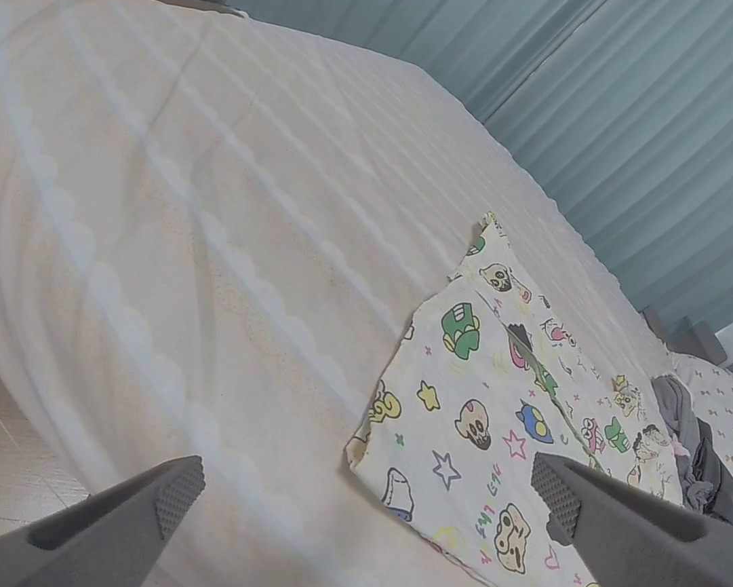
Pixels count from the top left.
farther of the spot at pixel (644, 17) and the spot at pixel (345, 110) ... The spot at pixel (644, 17).
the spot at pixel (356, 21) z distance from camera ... 145.9 cm.
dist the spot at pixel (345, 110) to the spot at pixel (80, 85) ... 34.9 cm.
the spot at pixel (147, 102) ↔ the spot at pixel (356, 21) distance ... 171.4 cm.
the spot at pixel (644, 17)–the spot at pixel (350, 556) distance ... 190.7 cm.
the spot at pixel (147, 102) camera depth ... 22.9 cm.
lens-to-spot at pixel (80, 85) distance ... 19.2 cm.
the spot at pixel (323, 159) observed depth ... 34.7 cm.
